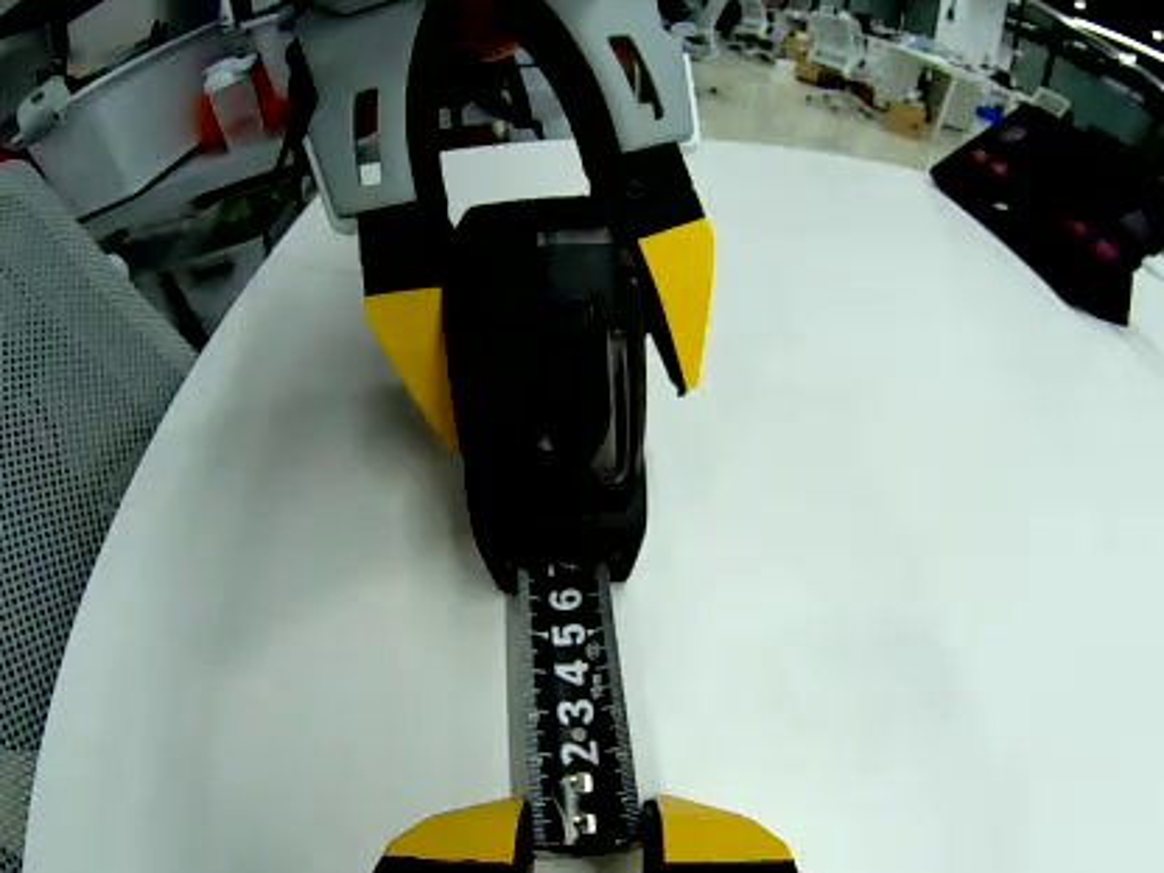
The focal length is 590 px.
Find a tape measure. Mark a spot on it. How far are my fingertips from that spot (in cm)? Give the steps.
Where the fingertips would meet: at (607, 778), depth ≈ 12.5 cm
Tape measure: at (566, 678), depth ≈ 13.4 cm
Forward = object depth − fingertip depth = 13.4 − 12.5 = 0.9 cm
Right of the fingertips ≈ -0.9 cm
Down from the fingertips ≈ -2.2 cm
Straight-line distance = √(forward² + right² + down²) = √(0.9² + (-0.9)² + (-2.2)²) = 2.5 cm
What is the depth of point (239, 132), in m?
0.91
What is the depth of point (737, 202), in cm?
32.5
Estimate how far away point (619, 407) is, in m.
0.14
